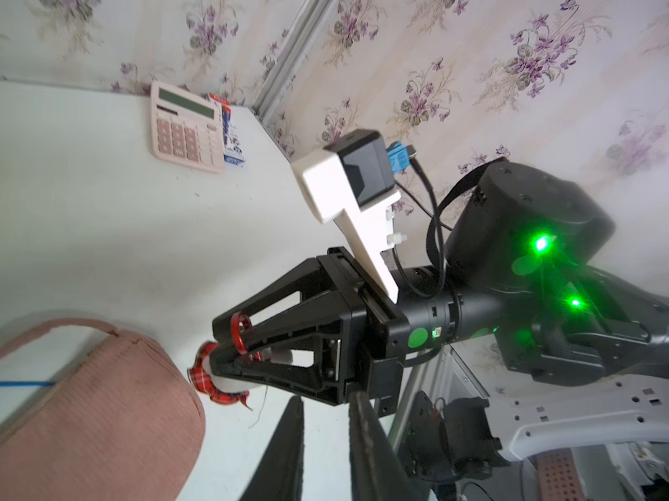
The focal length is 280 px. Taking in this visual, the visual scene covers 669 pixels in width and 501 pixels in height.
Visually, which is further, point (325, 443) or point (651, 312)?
point (325, 443)

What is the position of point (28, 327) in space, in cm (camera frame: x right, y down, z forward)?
(-28.6, 6.7, 25.8)

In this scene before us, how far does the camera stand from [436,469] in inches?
16.93

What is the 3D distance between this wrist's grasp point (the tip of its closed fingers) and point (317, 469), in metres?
0.345

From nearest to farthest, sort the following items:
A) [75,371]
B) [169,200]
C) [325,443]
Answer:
1. [75,371]
2. [325,443]
3. [169,200]

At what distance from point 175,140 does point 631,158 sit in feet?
2.626

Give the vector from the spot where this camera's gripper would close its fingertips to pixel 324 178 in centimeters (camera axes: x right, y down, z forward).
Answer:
(-0.3, -8.1, 3.5)

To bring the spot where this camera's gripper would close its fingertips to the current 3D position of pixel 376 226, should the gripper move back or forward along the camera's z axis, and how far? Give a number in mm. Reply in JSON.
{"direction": "forward", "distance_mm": 58}

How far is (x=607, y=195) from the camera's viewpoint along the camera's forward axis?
536 millimetres

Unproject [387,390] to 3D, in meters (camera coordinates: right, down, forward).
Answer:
(0.029, 0.073, 0.159)

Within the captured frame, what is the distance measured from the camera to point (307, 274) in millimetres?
192

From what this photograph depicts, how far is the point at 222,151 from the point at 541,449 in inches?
25.72

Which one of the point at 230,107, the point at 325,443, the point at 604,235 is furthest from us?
the point at 230,107

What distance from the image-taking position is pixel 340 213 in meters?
0.140

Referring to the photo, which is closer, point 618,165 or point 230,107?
point 618,165

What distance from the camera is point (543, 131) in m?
0.553

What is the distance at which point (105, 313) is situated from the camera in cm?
30.2

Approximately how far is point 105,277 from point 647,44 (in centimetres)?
85.9

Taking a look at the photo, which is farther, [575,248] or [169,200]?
[169,200]

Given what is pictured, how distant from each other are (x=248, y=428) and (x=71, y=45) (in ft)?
1.866

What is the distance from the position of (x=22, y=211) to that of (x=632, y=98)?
89.6 cm

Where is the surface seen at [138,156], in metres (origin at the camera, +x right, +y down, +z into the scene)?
(-0.304, -0.137, 0.429)

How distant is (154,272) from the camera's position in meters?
0.357

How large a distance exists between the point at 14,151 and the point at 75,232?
11.7 centimetres

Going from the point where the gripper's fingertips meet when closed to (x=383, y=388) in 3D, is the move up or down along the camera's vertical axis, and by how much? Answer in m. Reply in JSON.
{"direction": "down", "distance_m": 0.023}

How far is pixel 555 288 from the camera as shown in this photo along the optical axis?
180 mm

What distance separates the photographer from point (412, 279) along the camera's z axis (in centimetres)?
19.6
